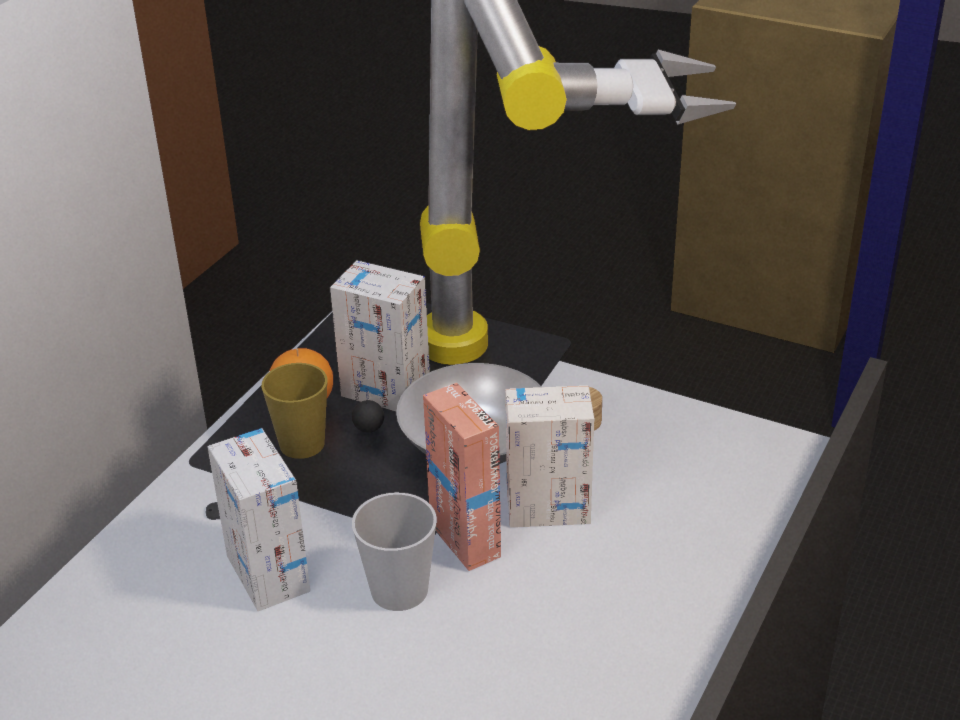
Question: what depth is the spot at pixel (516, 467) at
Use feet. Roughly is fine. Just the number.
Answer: 5

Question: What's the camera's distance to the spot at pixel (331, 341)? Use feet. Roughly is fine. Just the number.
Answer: 6

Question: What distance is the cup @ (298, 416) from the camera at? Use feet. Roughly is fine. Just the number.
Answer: 5

